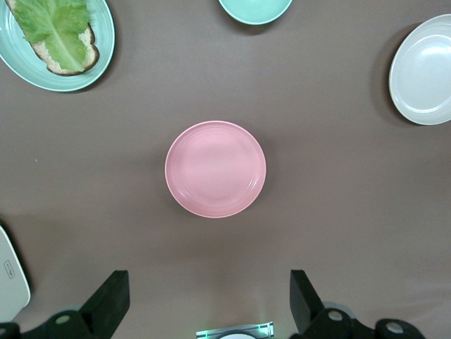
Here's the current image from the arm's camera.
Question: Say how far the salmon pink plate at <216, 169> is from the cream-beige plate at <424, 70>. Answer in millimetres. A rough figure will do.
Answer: It's about 446 mm.

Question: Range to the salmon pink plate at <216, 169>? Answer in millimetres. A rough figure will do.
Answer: Its depth is about 556 mm.

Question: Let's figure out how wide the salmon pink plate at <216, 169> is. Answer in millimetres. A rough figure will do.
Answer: Approximately 198 mm.

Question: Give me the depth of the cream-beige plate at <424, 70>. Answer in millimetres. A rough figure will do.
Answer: About 523 mm.

